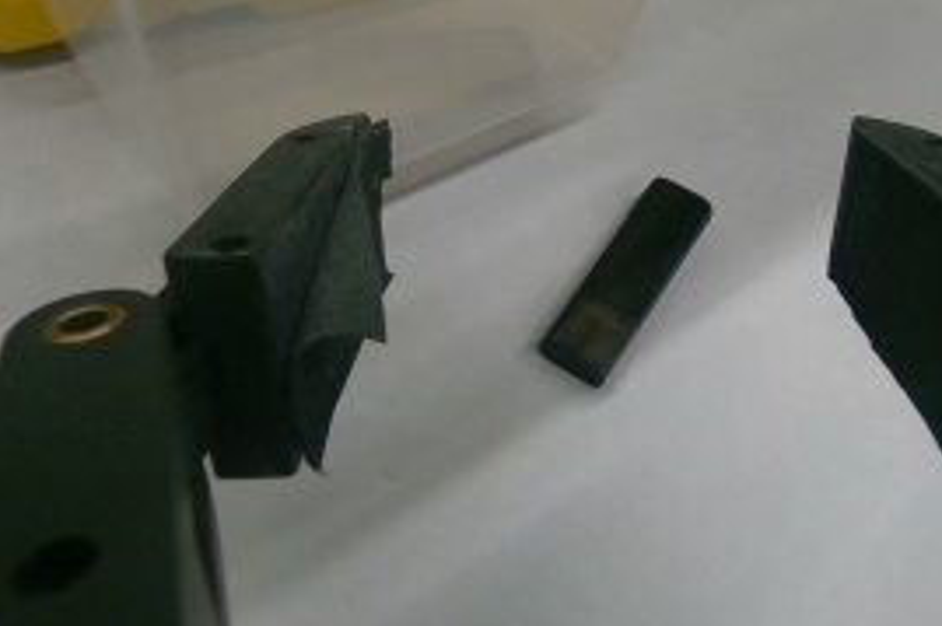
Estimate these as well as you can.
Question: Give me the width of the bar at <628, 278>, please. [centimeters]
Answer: 1.6 cm

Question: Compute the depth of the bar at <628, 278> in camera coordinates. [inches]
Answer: 7.0 in

